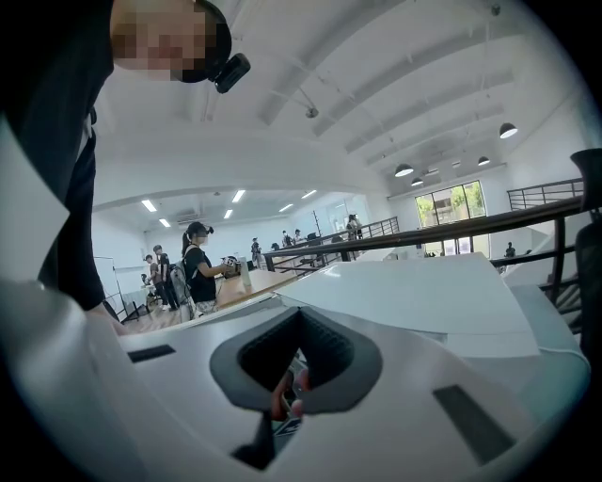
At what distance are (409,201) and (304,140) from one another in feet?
14.313

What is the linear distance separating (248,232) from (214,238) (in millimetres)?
1237

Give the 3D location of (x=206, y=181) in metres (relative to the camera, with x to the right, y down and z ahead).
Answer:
(-1.459, -0.886, 1.864)

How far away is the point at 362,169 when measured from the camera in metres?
4.615

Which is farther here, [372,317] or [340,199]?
[340,199]

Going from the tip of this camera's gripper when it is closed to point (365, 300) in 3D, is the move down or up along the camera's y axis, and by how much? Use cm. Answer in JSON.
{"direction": "down", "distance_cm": 4.7}

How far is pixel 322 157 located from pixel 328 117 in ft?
3.388

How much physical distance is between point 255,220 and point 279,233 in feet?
3.281

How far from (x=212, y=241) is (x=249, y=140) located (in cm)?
361.9

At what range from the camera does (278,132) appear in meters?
2.713

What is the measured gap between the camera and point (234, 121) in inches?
85.62

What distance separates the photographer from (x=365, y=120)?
2.854 metres

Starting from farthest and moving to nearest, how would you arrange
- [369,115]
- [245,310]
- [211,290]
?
[369,115]
[211,290]
[245,310]

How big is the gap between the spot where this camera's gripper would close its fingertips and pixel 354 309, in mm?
134

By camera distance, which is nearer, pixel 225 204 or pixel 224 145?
pixel 224 145

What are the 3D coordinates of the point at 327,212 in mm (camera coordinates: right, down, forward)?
(897, -903, 4732)

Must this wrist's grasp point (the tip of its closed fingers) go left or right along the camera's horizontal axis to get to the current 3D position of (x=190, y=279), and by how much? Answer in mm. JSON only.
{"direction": "left", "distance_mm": 975}

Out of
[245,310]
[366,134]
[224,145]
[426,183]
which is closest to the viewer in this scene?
[245,310]

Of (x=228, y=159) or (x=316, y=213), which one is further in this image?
(x=316, y=213)

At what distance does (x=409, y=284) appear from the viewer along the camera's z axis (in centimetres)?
20.6

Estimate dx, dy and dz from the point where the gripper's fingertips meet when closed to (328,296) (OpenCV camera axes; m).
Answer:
(0.060, 0.057, 0.154)

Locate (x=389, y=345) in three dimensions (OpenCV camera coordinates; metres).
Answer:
(0.107, 0.128, 0.132)

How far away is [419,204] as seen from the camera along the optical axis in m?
4.396

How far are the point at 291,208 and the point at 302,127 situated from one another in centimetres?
260.7

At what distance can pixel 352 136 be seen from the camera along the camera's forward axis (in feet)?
11.490

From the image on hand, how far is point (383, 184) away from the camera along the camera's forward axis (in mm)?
5298

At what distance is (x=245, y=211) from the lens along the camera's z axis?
15.438 ft
